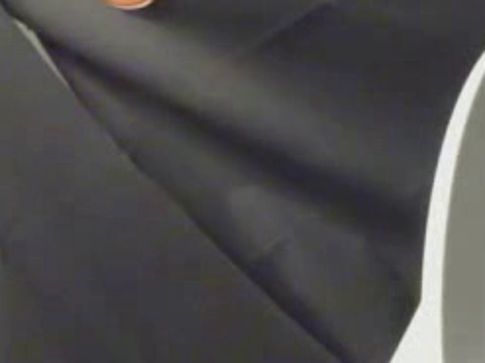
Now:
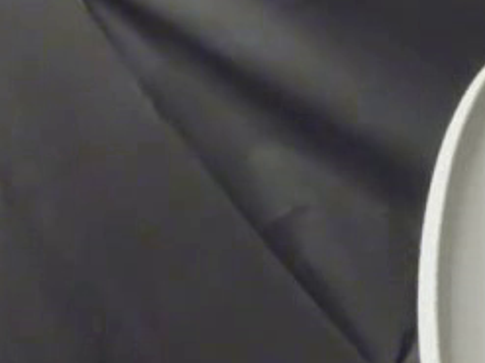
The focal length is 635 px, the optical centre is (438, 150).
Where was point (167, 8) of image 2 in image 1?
[133, 68]
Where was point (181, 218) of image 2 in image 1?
[171, 261]
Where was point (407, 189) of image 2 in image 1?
[382, 215]
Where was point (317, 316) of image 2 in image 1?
[307, 341]
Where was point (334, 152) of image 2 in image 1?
[305, 188]
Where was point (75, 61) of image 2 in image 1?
[54, 123]
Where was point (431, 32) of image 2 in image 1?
[375, 68]
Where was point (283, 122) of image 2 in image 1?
[254, 163]
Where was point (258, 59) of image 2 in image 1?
[221, 107]
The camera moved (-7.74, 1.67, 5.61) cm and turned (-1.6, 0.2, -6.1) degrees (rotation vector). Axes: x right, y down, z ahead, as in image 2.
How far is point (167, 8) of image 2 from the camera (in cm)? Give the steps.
Same point in image 1: (133, 68)
Lens distortion: too large to triangulate
Depth ~ 103.6 cm
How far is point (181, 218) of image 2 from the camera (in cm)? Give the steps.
Same point in image 1: (171, 261)
Lens distortion: too large to triangulate
Depth ~ 110.4 cm
